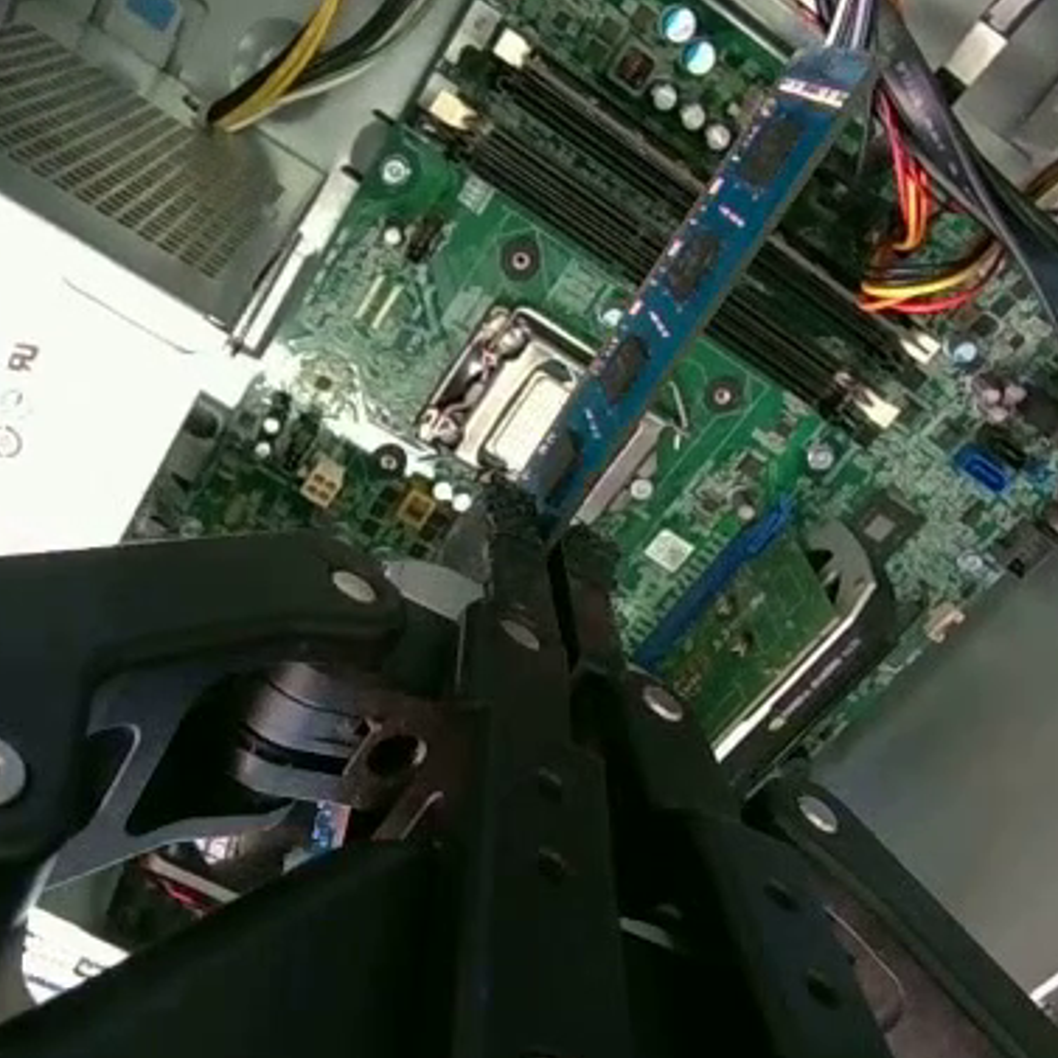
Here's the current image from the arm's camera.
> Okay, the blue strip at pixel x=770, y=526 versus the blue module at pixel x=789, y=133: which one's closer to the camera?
the blue module
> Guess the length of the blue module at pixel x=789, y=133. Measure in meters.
0.071 metres
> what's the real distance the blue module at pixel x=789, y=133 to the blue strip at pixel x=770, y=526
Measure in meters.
0.212 metres
